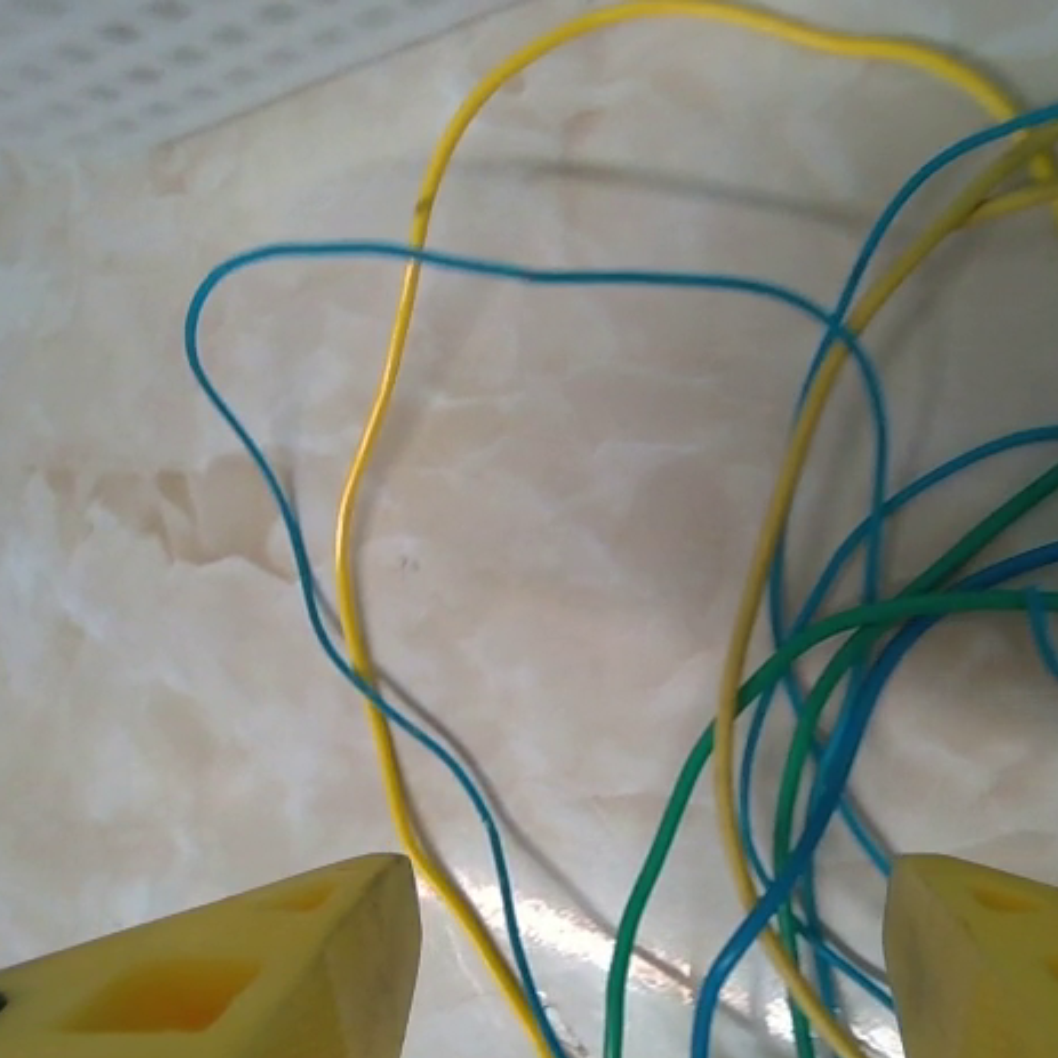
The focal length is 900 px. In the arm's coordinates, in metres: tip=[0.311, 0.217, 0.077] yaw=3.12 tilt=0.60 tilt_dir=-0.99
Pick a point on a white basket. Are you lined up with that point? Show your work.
White basket: pixel (49, 74)
Spot straight below the gripper: (784, 780)
Gap right in the image ~ -0.139 m
Gap up in the image ~ 0.135 m
Image right, in the arm's axes = (cos(yaw), sin(yaw)) = (cos(3.12), sin(3.12)) = (-1.000, 0.022)
Image up, in the arm's axes = (-sin(yaw), cos(yaw)) = (-0.022, -1.000)
Move = gap right * image right + gap up * image up = -0.139 * (-1.000, 0.022) + 0.135 * (-0.022, -1.000) = (0.136, -0.138) m
New position = tip + move = (0.311, 0.217) + (0.136, -0.138) = (0.447, 0.079) m
Distance to move = sqrt(0.136**2 + (-0.138)**2) = 0.194 m
Lined up (within 0.02 m)? 0.194 >= 0.02, so no
